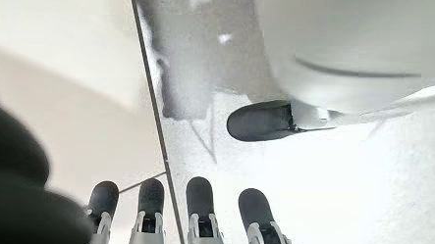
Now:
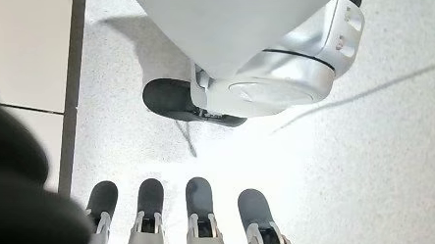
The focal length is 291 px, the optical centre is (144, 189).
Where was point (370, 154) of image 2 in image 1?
out of view
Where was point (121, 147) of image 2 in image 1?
[219, 184]
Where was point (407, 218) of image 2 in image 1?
out of view
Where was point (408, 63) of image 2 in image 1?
out of view
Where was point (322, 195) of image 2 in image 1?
out of view
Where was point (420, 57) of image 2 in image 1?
out of view
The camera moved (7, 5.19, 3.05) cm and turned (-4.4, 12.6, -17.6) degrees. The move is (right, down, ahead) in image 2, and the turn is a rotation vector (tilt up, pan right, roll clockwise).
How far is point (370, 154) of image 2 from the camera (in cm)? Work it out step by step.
In image 1: out of view, so can't triangulate
Estimated depth ≈ 47.9 cm
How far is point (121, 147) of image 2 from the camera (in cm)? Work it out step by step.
In image 1: (219, 184)
Lens distortion: small
Without the rotation = (219, 184) rotated by (4.4, -12.6, 17.6) degrees = (156, 175)
Disparity in x = 156 − 121 = 35 px
Pixels from centre = 156 − 144 = 12 px
Depth = (focal length × move right − pixels from centre × move ahead) / disparity = (291 × 7 − 12 × 3.05) / 35 = (2037 − 36.6) / 35 = 2000.4 / 35 = 57.2 cm
